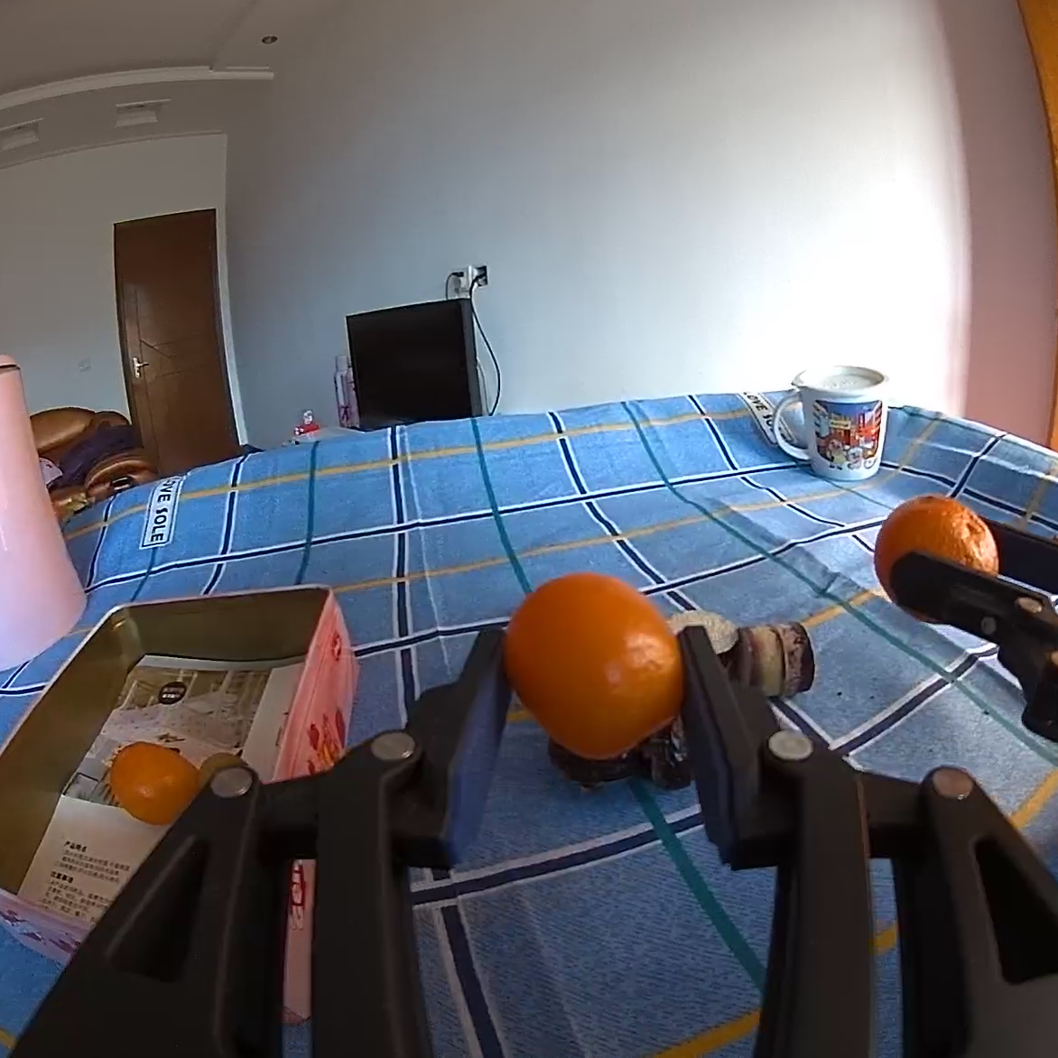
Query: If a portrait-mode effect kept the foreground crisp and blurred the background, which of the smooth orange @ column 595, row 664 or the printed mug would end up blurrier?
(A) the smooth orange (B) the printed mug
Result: B
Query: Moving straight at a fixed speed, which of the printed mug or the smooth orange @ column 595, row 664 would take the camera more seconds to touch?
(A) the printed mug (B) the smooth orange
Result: A
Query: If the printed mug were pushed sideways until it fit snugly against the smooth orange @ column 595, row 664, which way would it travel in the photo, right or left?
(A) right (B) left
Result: B
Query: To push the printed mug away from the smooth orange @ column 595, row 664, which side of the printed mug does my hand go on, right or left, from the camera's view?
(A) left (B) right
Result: A
